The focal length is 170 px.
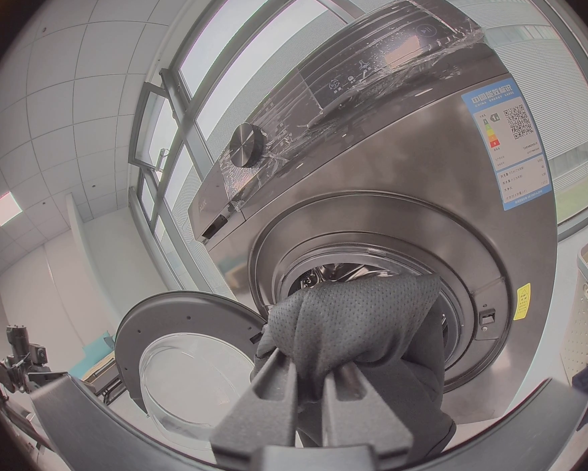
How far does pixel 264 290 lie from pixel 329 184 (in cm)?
25.7

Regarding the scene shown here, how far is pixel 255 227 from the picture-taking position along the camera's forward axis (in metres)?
0.274

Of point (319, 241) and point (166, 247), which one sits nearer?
point (319, 241)

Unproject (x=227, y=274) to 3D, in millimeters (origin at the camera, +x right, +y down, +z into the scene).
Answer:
(-161, 92, 399)

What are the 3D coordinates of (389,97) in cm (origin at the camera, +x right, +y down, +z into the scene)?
(8.1, -12.2, 11.6)

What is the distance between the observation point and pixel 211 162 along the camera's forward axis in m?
1.401

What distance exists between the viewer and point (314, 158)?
0.178 m

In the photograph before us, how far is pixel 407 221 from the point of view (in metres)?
0.157

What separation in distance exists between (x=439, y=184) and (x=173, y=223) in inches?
122.78

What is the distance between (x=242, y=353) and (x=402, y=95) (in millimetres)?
477

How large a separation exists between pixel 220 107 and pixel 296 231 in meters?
1.512

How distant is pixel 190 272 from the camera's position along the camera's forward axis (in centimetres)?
245.6

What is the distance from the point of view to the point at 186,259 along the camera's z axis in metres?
2.467

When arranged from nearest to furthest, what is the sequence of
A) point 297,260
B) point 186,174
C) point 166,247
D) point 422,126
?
point 422,126
point 297,260
point 186,174
point 166,247

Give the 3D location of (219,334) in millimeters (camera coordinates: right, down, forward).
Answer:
(-157, 202, 316)

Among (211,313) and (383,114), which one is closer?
(383,114)

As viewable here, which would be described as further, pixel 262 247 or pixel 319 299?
pixel 262 247

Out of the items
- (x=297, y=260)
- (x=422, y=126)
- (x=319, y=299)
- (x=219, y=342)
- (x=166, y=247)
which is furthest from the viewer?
(x=166, y=247)

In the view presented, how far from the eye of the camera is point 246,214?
0.893ft

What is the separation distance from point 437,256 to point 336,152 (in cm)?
15.4

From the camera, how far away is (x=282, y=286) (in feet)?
0.993

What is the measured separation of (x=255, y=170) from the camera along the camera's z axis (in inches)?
8.65

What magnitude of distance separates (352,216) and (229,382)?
365 millimetres
